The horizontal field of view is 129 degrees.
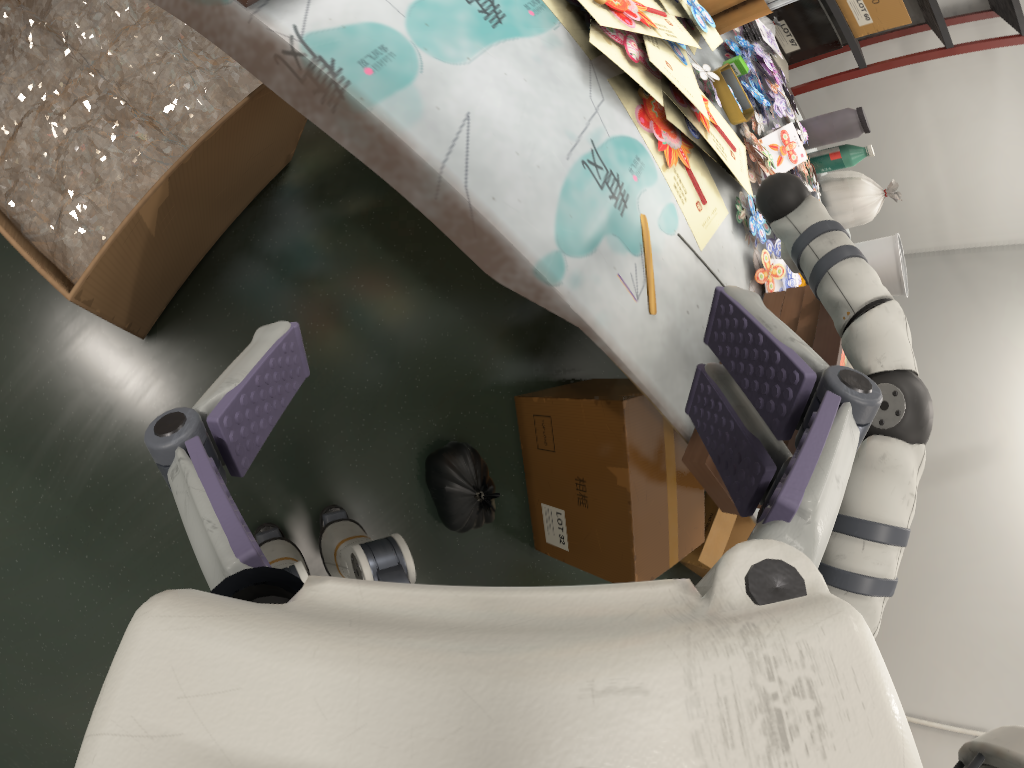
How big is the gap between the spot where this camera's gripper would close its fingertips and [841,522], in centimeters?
33.1

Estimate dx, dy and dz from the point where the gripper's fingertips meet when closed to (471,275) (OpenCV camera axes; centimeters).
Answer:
(-11.1, -29.4, 111.8)

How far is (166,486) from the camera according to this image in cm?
78.8

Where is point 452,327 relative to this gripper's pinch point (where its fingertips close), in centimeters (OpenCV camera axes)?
(-15.8, -14.2, 108.5)

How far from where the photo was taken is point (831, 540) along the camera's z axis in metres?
0.288

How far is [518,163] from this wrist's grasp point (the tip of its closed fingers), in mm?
395

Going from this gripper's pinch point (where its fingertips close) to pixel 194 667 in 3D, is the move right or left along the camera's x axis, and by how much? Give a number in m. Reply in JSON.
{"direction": "left", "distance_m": 0.026}

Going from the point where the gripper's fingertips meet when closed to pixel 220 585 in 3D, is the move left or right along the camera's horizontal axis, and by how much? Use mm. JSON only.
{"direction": "left", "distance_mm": 36}

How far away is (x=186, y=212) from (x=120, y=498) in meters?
0.655

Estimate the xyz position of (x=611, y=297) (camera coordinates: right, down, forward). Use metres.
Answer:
(0.120, -0.104, 0.533)

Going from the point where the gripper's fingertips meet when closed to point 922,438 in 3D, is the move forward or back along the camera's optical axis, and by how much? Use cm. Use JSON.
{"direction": "forward", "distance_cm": 13.0}

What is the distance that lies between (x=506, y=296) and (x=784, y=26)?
1.975 metres

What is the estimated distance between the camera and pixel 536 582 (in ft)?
4.552

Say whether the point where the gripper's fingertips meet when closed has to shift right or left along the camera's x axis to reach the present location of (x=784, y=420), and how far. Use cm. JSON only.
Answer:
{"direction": "right", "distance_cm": 6.2}

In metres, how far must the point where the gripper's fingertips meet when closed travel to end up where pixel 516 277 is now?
0.361

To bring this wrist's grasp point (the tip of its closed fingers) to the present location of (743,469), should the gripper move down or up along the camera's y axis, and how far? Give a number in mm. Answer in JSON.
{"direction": "down", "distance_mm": 32}

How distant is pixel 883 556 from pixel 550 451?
3.282ft

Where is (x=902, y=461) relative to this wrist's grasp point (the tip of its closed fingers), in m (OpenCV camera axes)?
(0.307, 0.071, 0.128)

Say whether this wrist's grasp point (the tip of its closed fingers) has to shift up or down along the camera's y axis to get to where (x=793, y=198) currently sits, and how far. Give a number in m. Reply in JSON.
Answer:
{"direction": "up", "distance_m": 0.190}

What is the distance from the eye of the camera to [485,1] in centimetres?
42.4
